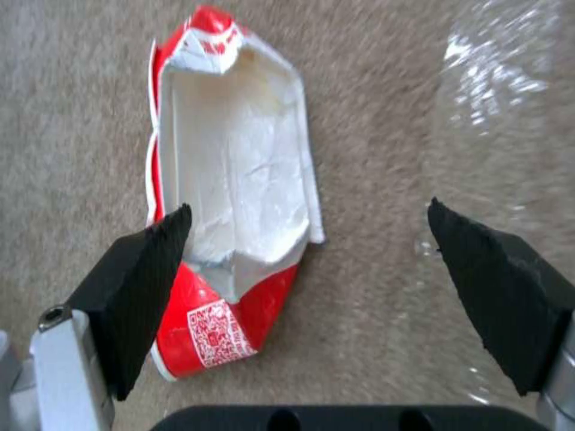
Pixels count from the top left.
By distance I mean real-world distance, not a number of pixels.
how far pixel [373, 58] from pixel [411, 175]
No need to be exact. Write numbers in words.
Five centimetres.
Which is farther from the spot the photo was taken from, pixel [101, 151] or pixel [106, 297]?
Pixel [101, 151].
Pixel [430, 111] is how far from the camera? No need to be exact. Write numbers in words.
Fifteen centimetres.
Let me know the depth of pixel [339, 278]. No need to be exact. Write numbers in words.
Fifteen centimetres.
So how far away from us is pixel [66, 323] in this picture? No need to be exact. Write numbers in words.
Six centimetres.
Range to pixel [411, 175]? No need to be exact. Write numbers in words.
Fifteen centimetres.
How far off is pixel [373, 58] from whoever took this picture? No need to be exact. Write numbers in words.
Sixteen centimetres.
